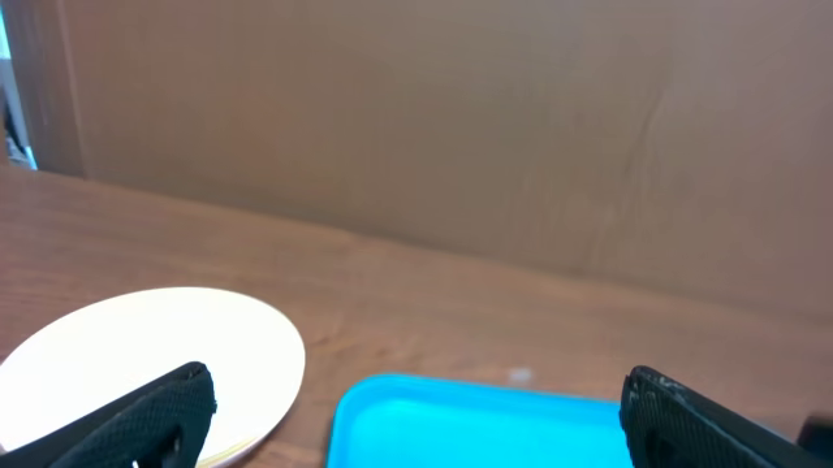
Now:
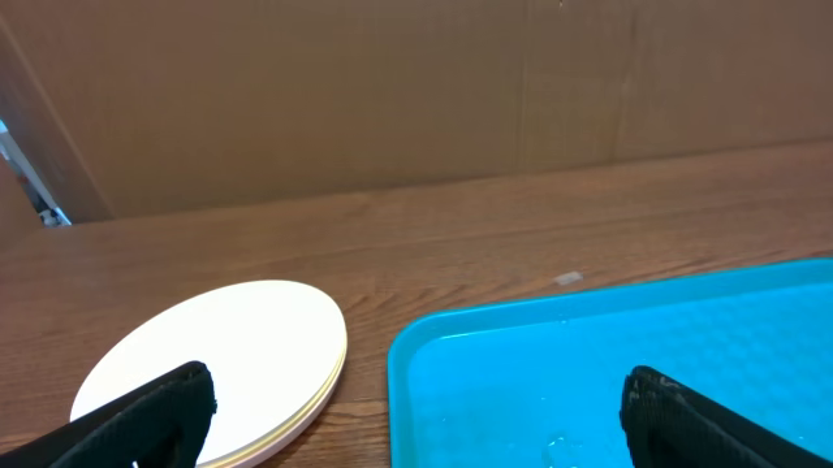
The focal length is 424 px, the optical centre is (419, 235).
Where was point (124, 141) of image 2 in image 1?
[129, 109]
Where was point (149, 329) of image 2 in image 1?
[101, 310]
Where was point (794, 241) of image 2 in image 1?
[719, 395]
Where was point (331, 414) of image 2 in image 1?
[267, 451]
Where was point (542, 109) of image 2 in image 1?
[531, 209]
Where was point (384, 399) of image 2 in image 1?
[323, 449]
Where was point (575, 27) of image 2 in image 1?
[580, 150]
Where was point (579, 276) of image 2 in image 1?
[531, 375]
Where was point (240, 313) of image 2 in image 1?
[198, 319]
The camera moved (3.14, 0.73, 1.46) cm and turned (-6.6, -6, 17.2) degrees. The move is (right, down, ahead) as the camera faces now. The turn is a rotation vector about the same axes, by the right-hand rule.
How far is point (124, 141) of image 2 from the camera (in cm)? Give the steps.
Same point in image 1: (129, 109)
Lens distortion: small
Without the rotation = (129, 109) rotated by (6.6, 6, -17.2) degrees = (153, 148)
Disparity in x = 153 - 124 = 29 px
Pixels from centre = 153 - 419 = -266 px
Depth = (focal length * move right - pixels from centre * move ahead) / disparity = (424 * 3.14 - (-266) * 1.46) / 29 = (1331.36 - (-388.36)) / 29 = 1719.72 / 29 = 59.3 cm
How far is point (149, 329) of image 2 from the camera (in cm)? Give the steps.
Same point in image 1: (101, 310)
Lens distortion: small
Without the rotation = (101, 310) rotated by (6.6, 6, -17.2) degrees = (197, 334)
Disparity in x = 197 - 149 = 48 px
Pixels from centre = 197 - 419 = -222 px
Depth = (focal length * move right - pixels from centre * move ahead) / disparity = (424 * 3.14 - (-222) * 1.46) / 48 = (1331.36 - (-324.12)) / 48 = 1655.48 / 48 = 34.5 cm
